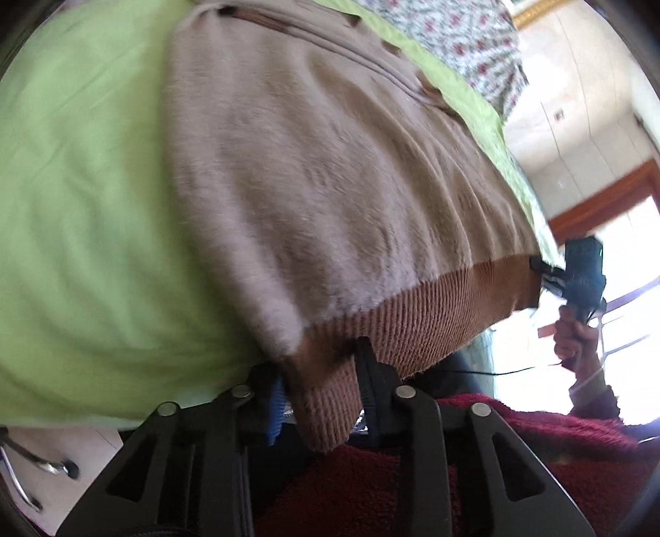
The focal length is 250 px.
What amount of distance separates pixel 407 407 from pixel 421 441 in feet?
0.053

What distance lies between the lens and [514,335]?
1047 mm

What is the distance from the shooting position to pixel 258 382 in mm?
86

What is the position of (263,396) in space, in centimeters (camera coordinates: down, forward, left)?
(4.2, 8.0, 2.2)

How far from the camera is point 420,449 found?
5.0 cm

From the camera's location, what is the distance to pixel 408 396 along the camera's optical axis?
0.238ft

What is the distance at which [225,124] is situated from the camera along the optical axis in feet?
0.390

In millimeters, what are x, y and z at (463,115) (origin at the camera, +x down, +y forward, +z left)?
(-418, 494, -353)

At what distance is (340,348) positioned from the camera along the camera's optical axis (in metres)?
0.119

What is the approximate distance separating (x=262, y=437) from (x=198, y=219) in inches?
3.53

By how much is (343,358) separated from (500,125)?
3.798ft

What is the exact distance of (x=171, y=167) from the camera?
99 millimetres

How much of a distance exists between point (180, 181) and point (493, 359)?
1196 millimetres

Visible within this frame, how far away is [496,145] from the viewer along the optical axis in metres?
0.650

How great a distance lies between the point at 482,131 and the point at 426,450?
82.9 centimetres

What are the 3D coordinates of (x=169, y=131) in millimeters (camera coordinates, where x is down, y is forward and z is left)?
(-79, 102, 86)

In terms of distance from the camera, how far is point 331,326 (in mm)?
119
